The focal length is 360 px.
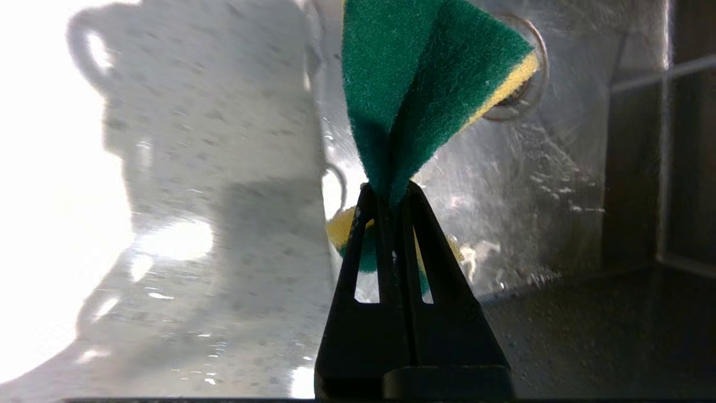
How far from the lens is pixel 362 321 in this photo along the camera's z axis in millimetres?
78

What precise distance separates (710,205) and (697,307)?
5.18 inches

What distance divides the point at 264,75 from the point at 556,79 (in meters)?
0.404

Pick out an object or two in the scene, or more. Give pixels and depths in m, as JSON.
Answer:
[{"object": "sponge", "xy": [424, 84], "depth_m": 0.097}]

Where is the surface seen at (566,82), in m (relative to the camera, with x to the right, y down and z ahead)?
(0.246, -0.148, 0.425)

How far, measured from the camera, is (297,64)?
14.7 cm

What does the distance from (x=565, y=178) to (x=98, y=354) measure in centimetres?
45.8

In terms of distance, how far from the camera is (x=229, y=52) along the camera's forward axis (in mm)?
138

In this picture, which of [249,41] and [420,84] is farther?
[249,41]

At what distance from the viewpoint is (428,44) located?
0.322ft

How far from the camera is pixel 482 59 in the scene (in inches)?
3.32

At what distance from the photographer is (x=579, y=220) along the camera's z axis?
431 millimetres

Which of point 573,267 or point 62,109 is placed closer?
point 62,109

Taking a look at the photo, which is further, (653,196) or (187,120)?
(653,196)

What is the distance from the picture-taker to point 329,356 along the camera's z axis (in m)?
0.070

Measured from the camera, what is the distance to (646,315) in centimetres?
35.4

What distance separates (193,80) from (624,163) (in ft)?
1.598

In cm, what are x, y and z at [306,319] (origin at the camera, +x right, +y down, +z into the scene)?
(-2.2, 4.8, 15.7)
